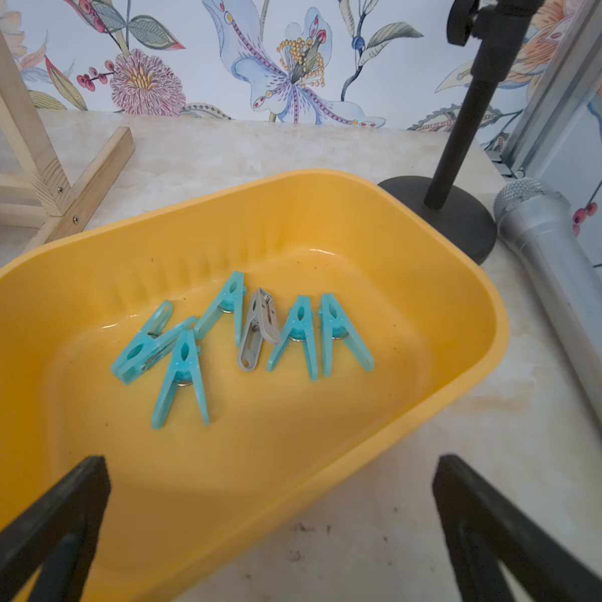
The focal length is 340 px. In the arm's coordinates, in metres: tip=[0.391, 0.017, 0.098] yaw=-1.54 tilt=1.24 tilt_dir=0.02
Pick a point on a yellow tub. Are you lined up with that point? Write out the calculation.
Yellow tub: at (400, 250)
Spot straight below the gripper: (269, 499)
Gap right in the picture ≈ 0.083 m
Gap up in the picture ≈ 0.140 m
Picture right, in the arm's axes = (cos(yaw), sin(yaw)) = (cos(-1.54), sin(-1.54)) = (0.031, -1.000)
Picture up, in the arm's axes = (-sin(yaw), cos(yaw)) = (1.000, 0.031)
Move = gap right * picture right + gap up * picture up = 0.083 * (0.031, -1.000) + 0.140 * (1.000, 0.031) = (0.143, -0.079) m
Goal = tip + move = (0.391, 0.017) + (0.143, -0.079) = (0.534, -0.062) m
Distance to move = sqrt(0.143^2 + (-0.079)^2) = 0.163 m
Lined up (within 0.02 m)? 0.163 >= 0.02, so no
